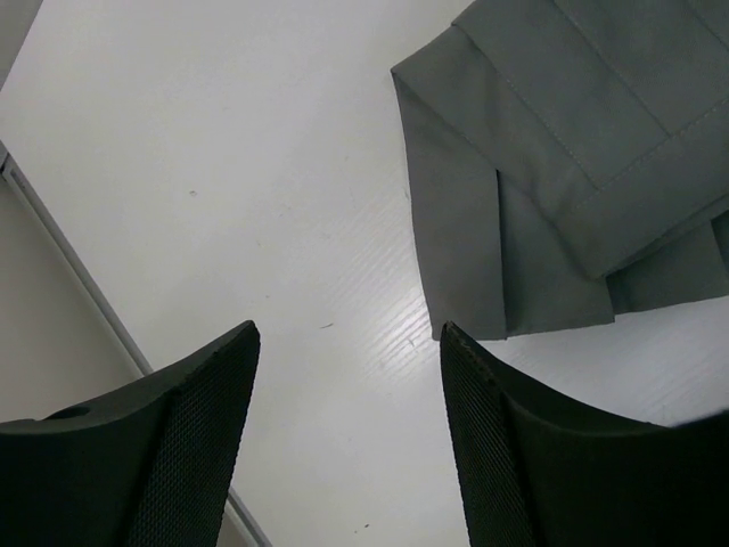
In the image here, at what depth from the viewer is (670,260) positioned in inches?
9.48

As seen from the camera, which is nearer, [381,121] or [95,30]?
[381,121]

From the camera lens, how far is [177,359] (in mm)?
410

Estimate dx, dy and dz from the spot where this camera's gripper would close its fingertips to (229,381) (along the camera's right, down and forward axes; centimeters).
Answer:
(-2.9, 1.0, -3.2)

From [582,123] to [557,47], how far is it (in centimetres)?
4.5

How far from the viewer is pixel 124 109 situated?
414 millimetres

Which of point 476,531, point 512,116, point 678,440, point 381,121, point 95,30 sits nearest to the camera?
point 678,440

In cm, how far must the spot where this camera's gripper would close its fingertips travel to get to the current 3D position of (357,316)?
18.3

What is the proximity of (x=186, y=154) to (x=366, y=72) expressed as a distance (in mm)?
176

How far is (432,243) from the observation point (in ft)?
0.98

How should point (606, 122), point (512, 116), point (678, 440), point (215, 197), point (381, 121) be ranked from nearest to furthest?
point (678, 440)
point (606, 122)
point (512, 116)
point (381, 121)
point (215, 197)

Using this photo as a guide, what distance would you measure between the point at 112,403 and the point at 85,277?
465mm

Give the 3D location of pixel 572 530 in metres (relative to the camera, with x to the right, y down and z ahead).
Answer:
(0.028, 0.034, 0.060)

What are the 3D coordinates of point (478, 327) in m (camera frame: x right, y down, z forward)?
(0.070, 0.031, 0.275)

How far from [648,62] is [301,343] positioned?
28.5cm

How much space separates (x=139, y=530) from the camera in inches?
2.94

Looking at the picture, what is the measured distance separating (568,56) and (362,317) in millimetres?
208

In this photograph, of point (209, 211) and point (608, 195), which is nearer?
point (608, 195)

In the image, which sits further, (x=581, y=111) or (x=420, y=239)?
(x=420, y=239)

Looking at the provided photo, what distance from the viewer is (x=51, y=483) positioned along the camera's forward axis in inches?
2.13

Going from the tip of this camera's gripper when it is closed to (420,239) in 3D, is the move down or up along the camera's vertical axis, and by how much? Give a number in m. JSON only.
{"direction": "up", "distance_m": 0.042}

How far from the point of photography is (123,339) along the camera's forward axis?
455 millimetres

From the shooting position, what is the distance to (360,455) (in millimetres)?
340

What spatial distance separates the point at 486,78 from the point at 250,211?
0.20 metres

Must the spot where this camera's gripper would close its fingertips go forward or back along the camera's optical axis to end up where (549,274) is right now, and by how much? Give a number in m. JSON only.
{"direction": "forward", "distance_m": 0.114}

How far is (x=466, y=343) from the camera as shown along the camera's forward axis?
0.390 feet

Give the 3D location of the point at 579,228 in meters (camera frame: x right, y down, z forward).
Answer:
(0.122, -0.028, 0.253)
